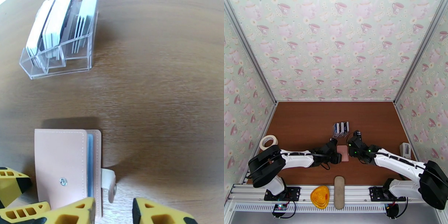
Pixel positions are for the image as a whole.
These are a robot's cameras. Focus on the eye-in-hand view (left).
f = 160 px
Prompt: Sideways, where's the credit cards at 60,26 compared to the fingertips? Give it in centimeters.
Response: left 5.8 cm

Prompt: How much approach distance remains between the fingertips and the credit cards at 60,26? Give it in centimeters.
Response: around 8.7 cm

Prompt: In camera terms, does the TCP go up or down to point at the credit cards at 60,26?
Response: up

